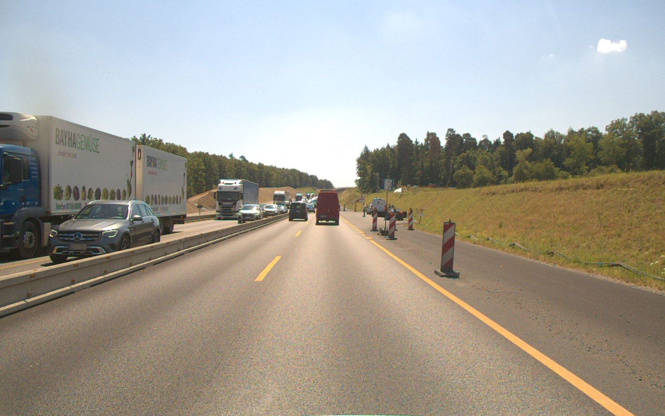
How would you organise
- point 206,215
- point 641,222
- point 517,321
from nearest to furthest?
point 517,321 < point 641,222 < point 206,215

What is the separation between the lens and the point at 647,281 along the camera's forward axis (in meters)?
13.5

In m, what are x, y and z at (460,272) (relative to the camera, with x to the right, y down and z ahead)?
(3.00, 1.44, 13.27)

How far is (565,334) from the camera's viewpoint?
7.11m

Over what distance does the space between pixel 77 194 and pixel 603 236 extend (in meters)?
19.0

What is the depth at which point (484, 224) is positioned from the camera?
37008mm

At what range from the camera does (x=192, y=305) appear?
8858 mm

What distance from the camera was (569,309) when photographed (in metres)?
8.95

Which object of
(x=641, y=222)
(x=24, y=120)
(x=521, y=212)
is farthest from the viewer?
(x=521, y=212)

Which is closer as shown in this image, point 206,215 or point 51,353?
point 51,353

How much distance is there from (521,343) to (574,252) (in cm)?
1596

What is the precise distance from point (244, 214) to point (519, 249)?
97.5ft

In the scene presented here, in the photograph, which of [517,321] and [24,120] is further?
[24,120]

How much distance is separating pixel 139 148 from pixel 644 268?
19806 mm

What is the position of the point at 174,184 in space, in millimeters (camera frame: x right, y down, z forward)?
(-8459, -1178, 30452)

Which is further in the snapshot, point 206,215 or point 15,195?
point 206,215

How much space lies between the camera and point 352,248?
21.1 meters

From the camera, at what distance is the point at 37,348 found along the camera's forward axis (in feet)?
20.3

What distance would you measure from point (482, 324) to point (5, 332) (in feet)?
19.9

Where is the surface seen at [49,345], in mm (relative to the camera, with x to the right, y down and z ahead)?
(-3151, 1455, 6353)

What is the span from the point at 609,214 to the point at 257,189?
53660 mm

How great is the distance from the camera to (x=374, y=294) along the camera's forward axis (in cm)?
1029

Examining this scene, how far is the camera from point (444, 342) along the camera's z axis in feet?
21.6
